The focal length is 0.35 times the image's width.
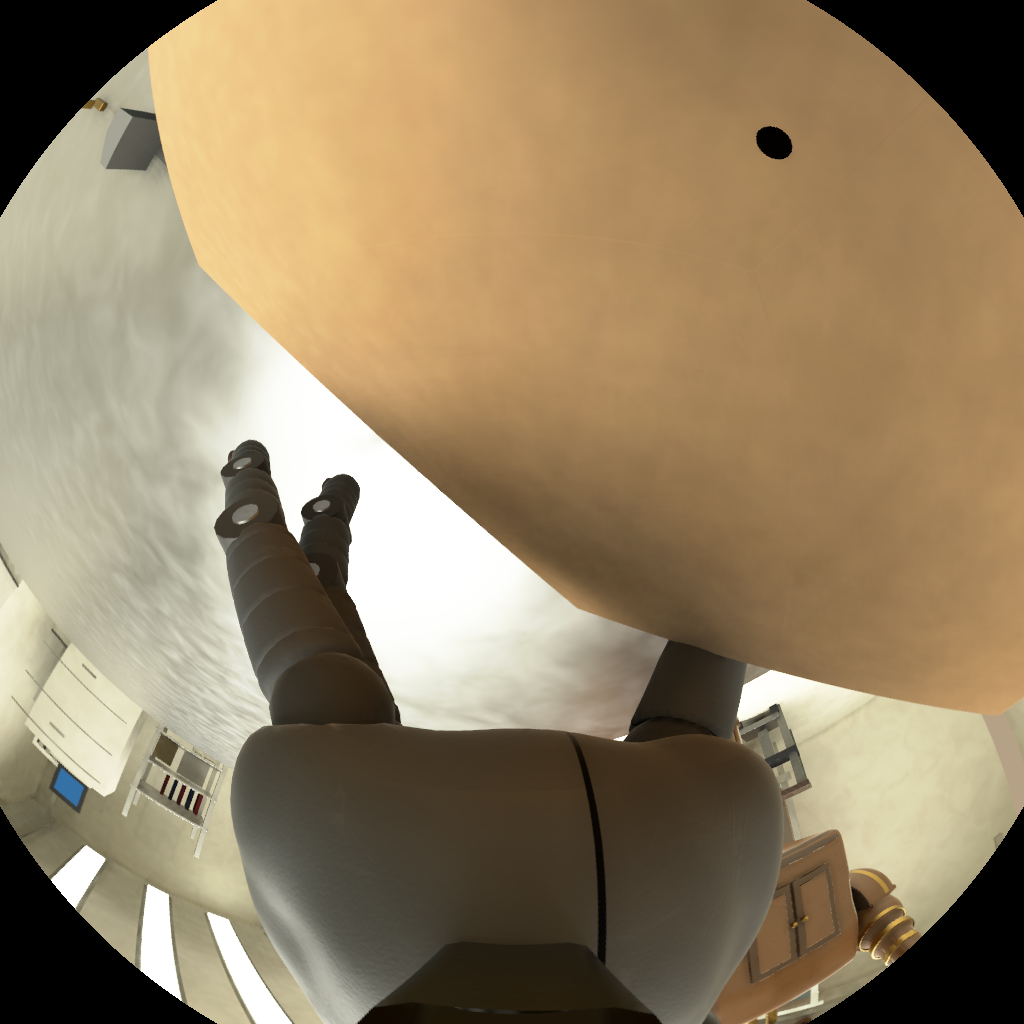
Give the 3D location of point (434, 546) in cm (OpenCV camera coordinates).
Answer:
(-4.3, 1.9, 19.6)

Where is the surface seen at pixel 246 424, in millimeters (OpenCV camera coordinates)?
(-147, -49, 155)

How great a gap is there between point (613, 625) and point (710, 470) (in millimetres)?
225

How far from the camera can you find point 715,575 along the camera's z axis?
4.0 cm

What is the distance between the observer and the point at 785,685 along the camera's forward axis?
6.105ft

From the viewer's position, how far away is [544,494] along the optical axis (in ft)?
0.171

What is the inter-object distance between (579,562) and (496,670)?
231mm

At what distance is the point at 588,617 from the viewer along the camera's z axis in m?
0.226

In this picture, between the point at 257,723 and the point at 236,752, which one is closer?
the point at 257,723

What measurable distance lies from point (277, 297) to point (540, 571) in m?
0.089

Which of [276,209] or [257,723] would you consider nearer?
[276,209]

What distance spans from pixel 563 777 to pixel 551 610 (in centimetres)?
19.9

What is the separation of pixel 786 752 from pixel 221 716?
10.671 feet

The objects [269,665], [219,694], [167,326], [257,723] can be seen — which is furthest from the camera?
[257,723]

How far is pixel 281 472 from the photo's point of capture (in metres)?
0.172

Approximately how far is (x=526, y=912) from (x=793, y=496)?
3.9 cm

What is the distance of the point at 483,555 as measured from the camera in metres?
0.198

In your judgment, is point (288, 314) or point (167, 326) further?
point (167, 326)

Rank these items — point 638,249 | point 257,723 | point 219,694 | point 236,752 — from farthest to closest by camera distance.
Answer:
point 236,752 > point 257,723 > point 219,694 > point 638,249

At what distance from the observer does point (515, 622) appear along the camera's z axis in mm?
230

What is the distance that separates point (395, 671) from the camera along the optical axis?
0.279 metres

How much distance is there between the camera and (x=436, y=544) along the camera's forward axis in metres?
0.195

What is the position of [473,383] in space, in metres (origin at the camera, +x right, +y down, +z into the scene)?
(-0.004, -0.014, 0.038)
